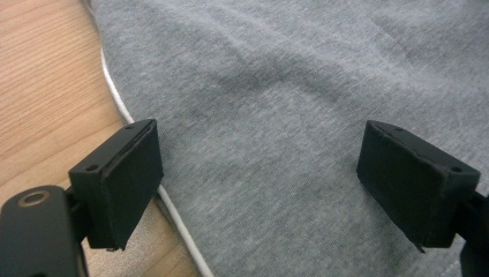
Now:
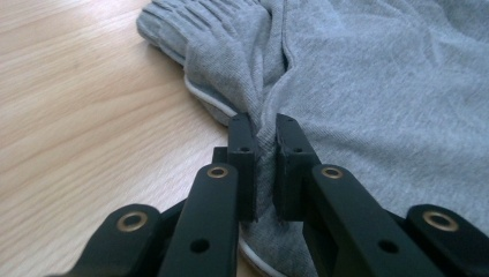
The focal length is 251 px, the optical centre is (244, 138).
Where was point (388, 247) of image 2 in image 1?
on the gripper
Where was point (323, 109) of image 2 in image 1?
out of view
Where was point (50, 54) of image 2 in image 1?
out of view
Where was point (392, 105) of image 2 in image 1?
out of view
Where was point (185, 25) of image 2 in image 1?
out of view
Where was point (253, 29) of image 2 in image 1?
out of view
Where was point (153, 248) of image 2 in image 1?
on the gripper
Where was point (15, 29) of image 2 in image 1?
out of view
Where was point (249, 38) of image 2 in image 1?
out of view
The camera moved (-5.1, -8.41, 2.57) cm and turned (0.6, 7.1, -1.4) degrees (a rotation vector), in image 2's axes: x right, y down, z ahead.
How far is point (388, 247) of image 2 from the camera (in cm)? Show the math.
Same point in image 1: it moves with the camera, so can't triangulate
Estimated depth ≈ 5.1 cm
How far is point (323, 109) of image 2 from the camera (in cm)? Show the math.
Same point in image 1: out of view, so can't triangulate
Estimated depth ≈ 11.3 cm
